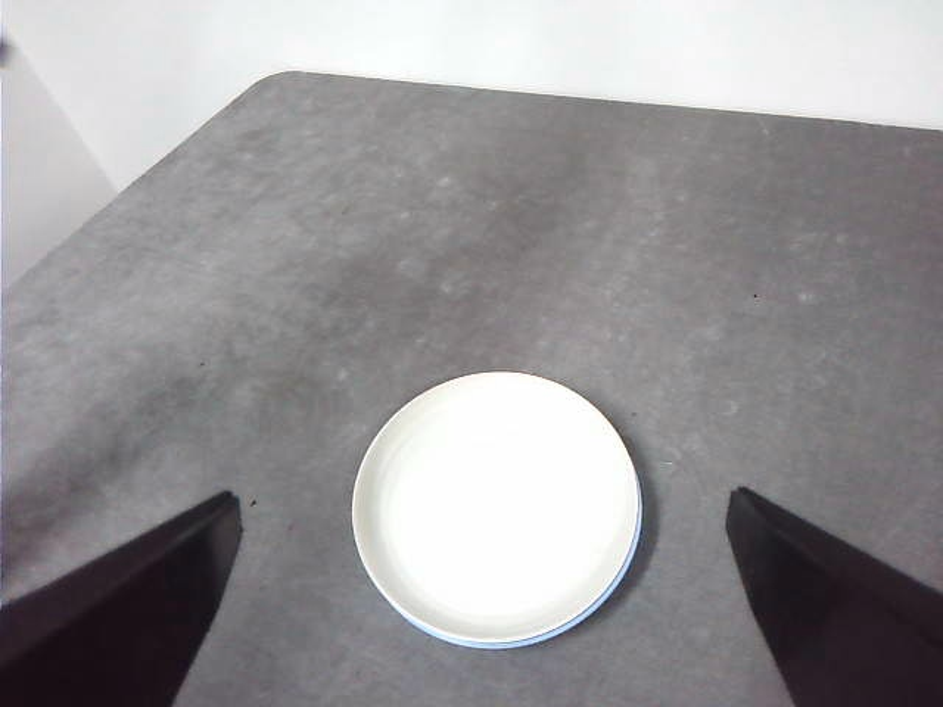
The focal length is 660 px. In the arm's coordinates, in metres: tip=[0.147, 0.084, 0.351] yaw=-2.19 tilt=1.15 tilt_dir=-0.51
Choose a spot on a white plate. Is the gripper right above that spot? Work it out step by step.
White plate: at (626, 557)
Spot straight below the gripper: below the picture
Error right in the picture ≈ 0.027 m
Error up in the picture ≈ 0.142 m
Picture right, in the arm's axes = (cos(yaw), sin(yaw)) = (cos(-2.19), sin(-2.19)) = (-0.580, -0.814)
Picture up, in the arm's axes = (-sin(yaw), cos(yaw)) = (0.814, -0.580)
Move = error right · picture right + error up · picture up = 0.027 · (-0.580, -0.814) + 0.142 · (0.814, -0.580) = (0.100, -0.104) m
New position = tip + move = (0.147, 0.084) + (0.100, -0.104) = (0.247, -0.020) m
Distance to move = √(0.100² + (-0.104)²) = 0.144 m
Lined up (within 0.02 m)? 0.144 ≥ 0.02, so no
